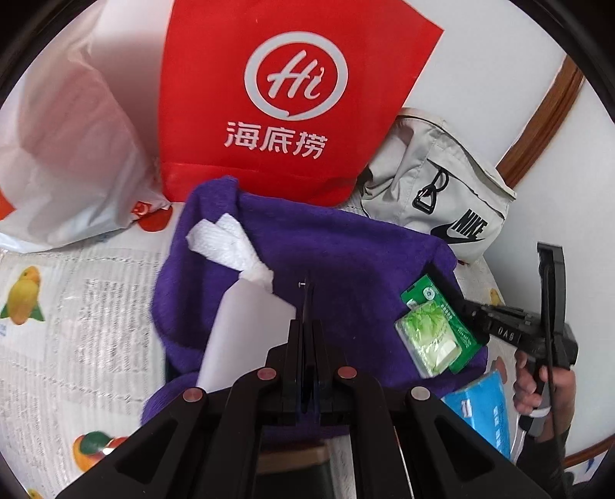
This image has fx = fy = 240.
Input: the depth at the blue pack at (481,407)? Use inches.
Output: The blue pack at (481,407) appears at a camera distance of 6.0 in.
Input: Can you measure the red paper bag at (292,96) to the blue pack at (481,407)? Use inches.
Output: The actual distance between the red paper bag at (292,96) and the blue pack at (481,407) is close to 13.3 in.
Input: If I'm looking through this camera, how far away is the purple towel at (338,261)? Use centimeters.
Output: Looking through the camera, the purple towel at (338,261) is about 26.0 cm away.
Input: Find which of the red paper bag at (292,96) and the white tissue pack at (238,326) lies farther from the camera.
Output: Comparing how far the red paper bag at (292,96) and the white tissue pack at (238,326) are from the camera, the farther is the red paper bag.
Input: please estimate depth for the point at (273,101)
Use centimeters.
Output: In this image, the depth of the point at (273,101) is roughly 16.3 cm.
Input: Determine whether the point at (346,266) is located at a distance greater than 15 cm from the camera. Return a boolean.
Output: True
